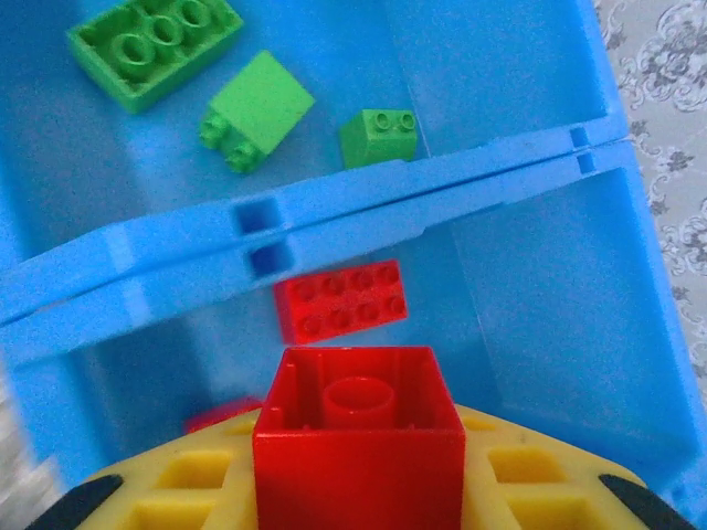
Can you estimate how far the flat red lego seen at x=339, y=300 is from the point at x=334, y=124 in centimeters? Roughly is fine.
approx. 10 cm
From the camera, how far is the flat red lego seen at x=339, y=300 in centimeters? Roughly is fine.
approx. 21 cm
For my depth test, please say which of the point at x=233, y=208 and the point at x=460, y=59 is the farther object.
the point at x=460, y=59
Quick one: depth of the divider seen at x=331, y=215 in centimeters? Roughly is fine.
approx. 11 cm
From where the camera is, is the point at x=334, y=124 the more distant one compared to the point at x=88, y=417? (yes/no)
yes
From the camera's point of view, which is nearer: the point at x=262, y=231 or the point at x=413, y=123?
the point at x=262, y=231
